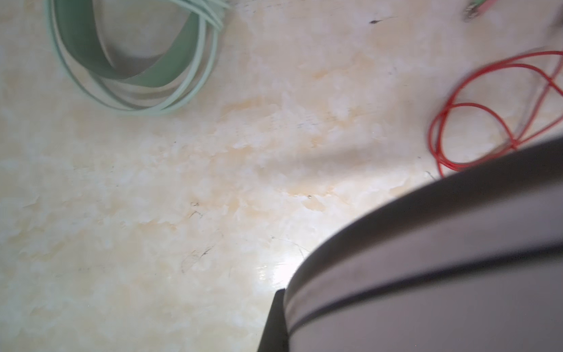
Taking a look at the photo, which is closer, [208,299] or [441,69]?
[441,69]

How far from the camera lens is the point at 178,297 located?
0.984 ft

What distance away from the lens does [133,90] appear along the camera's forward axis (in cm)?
28.5

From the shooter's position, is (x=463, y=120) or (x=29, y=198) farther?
(x=29, y=198)

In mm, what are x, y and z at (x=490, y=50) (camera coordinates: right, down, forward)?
(246, -138, 253)

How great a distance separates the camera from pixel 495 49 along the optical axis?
0.827ft

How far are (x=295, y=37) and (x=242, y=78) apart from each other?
77mm

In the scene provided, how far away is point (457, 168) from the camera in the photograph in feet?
0.859

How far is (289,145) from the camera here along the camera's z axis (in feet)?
0.907

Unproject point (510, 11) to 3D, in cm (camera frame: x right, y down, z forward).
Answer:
(26.7, -18.0, 24.8)

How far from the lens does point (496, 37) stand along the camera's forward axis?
25.1 cm

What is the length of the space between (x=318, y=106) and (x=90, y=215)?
312 mm

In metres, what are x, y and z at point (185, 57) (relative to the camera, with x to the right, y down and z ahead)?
(-0.093, -0.109, 0.228)

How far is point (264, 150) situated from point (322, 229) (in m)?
0.115

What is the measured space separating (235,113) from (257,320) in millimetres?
245

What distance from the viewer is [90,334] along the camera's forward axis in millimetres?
312

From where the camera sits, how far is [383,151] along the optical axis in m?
0.269

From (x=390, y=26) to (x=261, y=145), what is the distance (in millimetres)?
200

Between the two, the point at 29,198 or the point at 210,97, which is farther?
the point at 29,198

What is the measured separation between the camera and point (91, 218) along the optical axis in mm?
300

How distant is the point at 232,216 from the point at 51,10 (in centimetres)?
27.0
